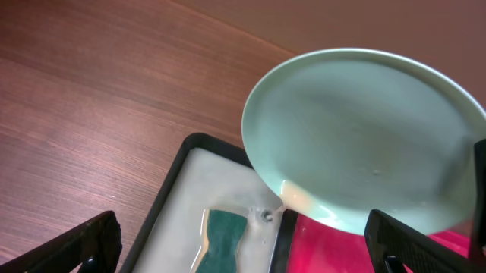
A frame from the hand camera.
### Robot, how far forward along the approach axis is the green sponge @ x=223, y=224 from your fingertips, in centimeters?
17.0 cm

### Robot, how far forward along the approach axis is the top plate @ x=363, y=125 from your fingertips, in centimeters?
9.5 cm

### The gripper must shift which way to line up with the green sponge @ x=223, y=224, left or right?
Left

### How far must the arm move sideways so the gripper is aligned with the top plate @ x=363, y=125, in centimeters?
8.8 cm to the right

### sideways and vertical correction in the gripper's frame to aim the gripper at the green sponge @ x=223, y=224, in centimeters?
2.6 cm to the left, 17.4 cm down

